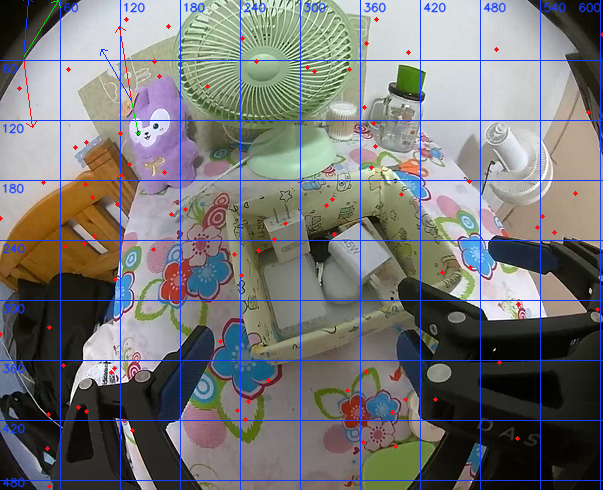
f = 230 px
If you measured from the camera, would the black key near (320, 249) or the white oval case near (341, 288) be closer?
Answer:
The white oval case.
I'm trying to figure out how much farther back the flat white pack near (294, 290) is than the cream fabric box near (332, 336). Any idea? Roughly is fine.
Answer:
About 8 centimeters.
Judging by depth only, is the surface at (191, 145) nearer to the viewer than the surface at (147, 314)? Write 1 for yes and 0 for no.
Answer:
0
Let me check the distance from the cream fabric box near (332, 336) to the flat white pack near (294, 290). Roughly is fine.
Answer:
About 9 centimeters.
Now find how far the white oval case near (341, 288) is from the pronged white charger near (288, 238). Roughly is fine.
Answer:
About 8 centimeters.
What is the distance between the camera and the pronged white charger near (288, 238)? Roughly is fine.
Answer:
About 24 centimeters.
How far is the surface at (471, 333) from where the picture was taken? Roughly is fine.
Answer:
About 6 centimeters.
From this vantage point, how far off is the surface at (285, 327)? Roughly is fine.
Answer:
About 22 centimeters.
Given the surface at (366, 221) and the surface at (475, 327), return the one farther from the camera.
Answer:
The surface at (366, 221).
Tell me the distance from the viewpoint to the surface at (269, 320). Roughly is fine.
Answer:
About 21 centimeters.
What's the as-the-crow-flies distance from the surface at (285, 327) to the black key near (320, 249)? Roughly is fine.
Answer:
About 12 centimeters.
